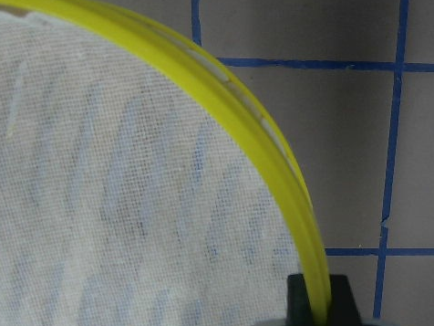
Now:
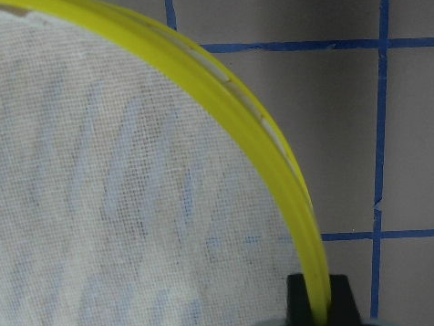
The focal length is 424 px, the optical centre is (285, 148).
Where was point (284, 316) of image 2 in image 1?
moved
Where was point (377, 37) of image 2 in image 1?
[393, 61]
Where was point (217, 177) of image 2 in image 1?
moved
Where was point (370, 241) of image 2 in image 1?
[376, 257]
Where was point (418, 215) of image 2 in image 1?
[423, 234]
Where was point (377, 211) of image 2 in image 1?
[383, 228]
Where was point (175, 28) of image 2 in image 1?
[199, 41]
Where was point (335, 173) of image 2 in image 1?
[346, 189]
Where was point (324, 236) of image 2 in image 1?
[331, 250]
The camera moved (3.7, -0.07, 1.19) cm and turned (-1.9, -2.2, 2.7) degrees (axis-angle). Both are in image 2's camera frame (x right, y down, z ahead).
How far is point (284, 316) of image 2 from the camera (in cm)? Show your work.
Match in image 1: it moved, so can't triangulate
Estimated depth ≈ 16.4 cm
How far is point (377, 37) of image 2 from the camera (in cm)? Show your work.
Match in image 1: (393, 61)
Lens distortion: small
Without the rotation = (393, 61) rotated by (1.9, 2.2, -2.7) degrees = (407, 40)
Parallax in x = 407 − 377 = 30 px
Pixels from centre = 407 − 285 = 122 px
Depth = (focal length × move right − pixels from centre × move ahead) ÷ parallax = (424 × 3.7 − 122 × 1.19) ÷ 30 = (1568.8 − 145.18) ÷ 30 = 1423.62 ÷ 30 = 47.5 cm
